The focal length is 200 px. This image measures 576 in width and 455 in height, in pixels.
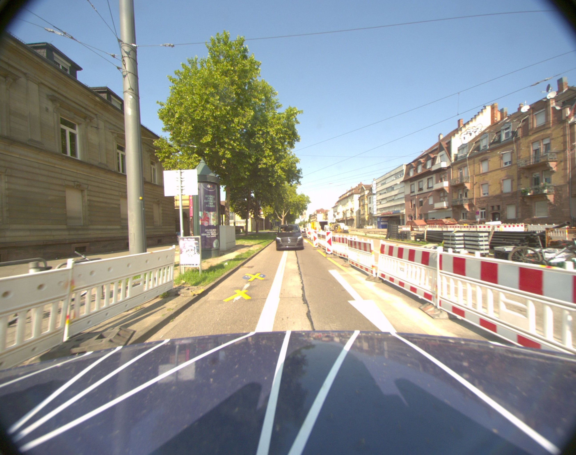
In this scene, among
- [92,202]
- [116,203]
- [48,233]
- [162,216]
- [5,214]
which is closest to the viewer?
[5,214]

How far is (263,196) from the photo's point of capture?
38.2 meters

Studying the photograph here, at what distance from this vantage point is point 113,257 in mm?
11623

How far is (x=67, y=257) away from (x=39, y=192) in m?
3.44

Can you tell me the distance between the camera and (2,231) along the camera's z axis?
8520 millimetres

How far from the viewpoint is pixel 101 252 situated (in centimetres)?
1280

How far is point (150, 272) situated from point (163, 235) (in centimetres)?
1771

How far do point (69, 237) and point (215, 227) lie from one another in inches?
319

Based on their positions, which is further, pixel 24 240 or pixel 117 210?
pixel 117 210

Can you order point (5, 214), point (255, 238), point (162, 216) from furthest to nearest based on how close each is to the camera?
point (255, 238), point (162, 216), point (5, 214)

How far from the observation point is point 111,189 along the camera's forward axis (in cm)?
1373

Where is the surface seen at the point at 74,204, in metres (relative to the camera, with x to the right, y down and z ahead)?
(-12.35, -1.43, 11.65)

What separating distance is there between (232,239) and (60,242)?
896 cm

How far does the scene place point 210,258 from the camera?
34.2 ft

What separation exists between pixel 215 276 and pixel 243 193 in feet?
94.7

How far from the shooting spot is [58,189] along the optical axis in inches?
417

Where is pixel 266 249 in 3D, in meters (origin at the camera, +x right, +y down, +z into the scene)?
(-1.82, 1.60, 16.37)

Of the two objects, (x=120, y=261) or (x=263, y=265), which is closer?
(x=263, y=265)

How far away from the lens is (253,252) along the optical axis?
13.3m

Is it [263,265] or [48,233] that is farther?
[48,233]

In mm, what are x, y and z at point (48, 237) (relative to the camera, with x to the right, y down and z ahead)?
(-12028, 395, 10105)

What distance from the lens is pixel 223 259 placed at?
35.9 feet

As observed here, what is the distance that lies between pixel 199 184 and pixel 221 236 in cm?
422
